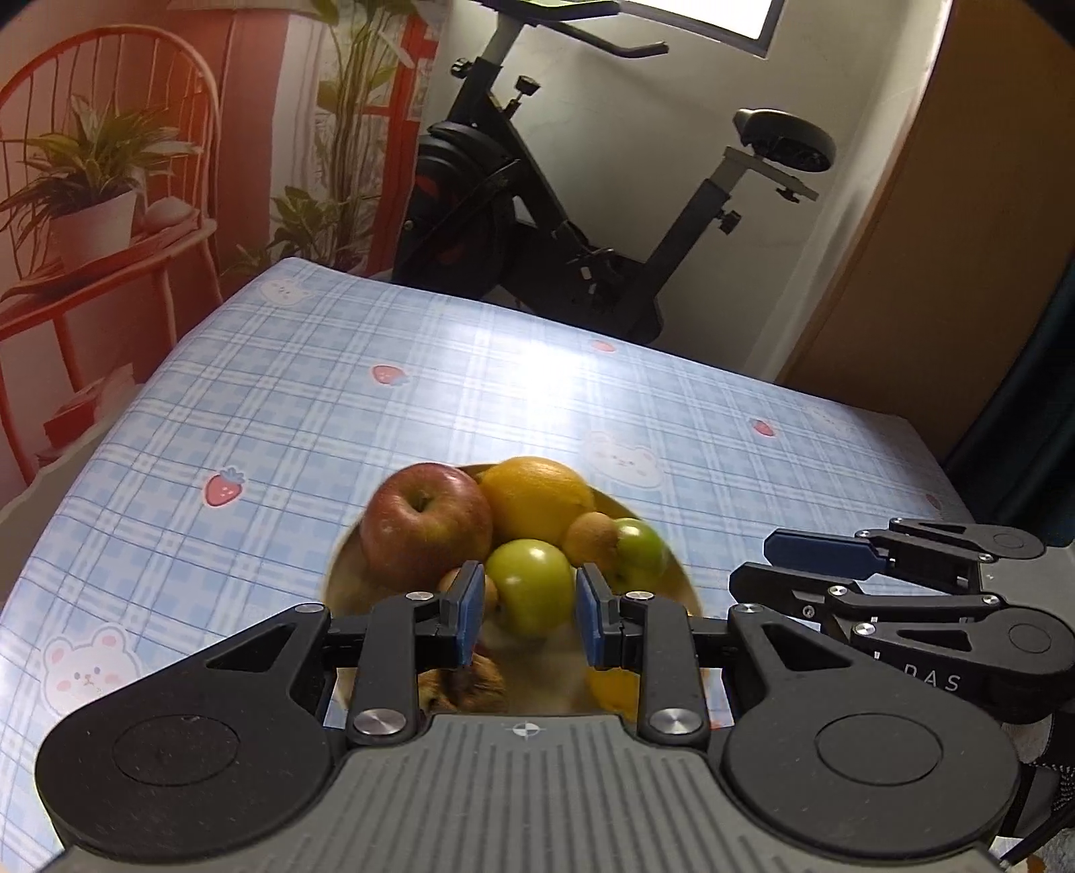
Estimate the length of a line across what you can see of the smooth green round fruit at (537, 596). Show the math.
Actual size ≈ 4.5 cm
Edge pixels: (521, 539), (548, 634)
Size in the image = √((548 − 521)² + (634 − 539)²) = 99 px
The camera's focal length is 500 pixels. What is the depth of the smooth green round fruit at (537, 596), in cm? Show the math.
Depth = focal length × actual size / size in the image = 500 × 4.5 / 99 = 22.7 cm
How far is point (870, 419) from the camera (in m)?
0.546
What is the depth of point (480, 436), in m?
0.336
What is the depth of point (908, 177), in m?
0.418
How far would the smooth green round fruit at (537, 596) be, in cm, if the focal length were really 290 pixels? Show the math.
Depth = focal length × actual size / size in the image = 290 × 4.5 / 99 = 13.2 cm
